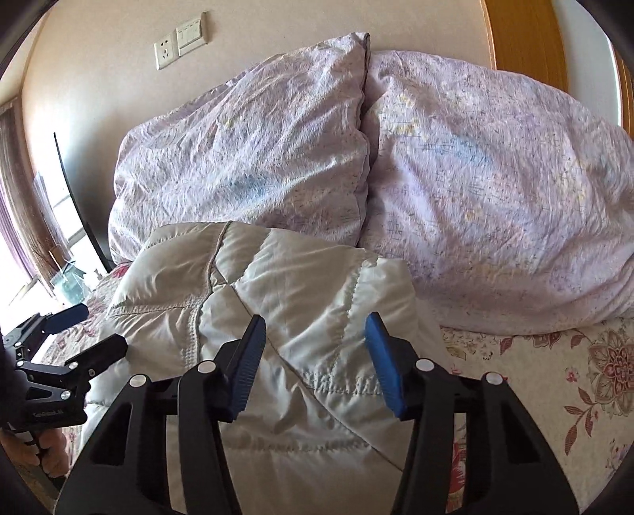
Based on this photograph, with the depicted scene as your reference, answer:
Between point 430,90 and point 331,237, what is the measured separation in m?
0.222

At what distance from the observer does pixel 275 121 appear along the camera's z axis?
10.48 inches

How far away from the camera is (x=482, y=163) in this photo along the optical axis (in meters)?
0.195

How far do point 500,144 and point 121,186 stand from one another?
74.0cm

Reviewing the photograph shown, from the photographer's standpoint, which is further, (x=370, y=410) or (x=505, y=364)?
(x=505, y=364)

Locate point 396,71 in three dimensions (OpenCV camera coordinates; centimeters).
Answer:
(10.0, -23.5, 23.0)

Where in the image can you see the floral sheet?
(555,388)

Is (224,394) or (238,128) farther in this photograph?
(238,128)

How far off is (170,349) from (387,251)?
238 millimetres

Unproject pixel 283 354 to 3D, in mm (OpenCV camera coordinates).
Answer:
(-17, 52, 123)

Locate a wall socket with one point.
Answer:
(166, 49)

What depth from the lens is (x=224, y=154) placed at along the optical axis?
307 millimetres

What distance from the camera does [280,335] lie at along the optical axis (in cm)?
13.1

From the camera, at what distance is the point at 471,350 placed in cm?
22.0

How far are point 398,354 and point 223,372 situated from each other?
0.207ft

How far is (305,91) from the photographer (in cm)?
25.7

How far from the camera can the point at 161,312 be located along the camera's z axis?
151 mm

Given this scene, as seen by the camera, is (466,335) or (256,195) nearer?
(466,335)

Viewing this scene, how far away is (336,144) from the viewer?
25.9cm
